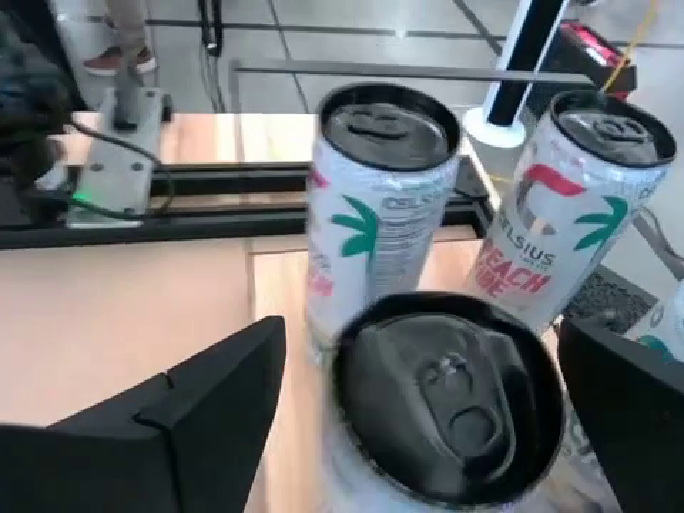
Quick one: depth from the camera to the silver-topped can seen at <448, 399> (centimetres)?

9.4

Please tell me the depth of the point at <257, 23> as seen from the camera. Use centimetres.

257.7

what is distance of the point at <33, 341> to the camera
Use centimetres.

32.1

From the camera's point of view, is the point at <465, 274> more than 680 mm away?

no

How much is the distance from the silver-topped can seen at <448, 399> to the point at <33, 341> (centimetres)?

32.1

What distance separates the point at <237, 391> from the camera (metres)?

0.079

